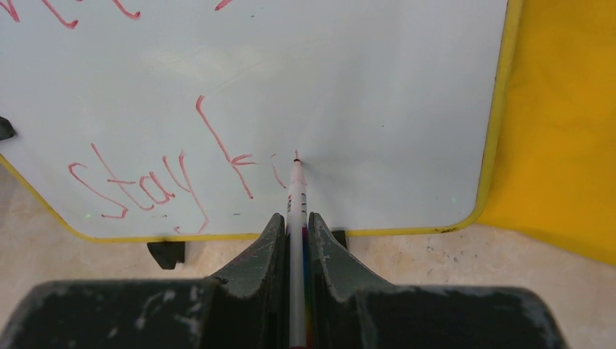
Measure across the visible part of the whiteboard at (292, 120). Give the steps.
Actual span ≈ 31.3 cm
Edge pixels: (10, 120), (488, 120)
Span in the image = 488 - 10 = 478 px
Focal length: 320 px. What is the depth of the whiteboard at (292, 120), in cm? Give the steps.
Depth = focal length · actual span / span in the image = 320 · 31.3 / 478 = 21.0 cm
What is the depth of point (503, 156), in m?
0.221
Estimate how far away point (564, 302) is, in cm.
22.8
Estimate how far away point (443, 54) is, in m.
0.160
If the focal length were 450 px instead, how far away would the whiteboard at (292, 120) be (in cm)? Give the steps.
Depth = focal length · actual span / span in the image = 450 · 31.3 / 478 = 29.5 cm
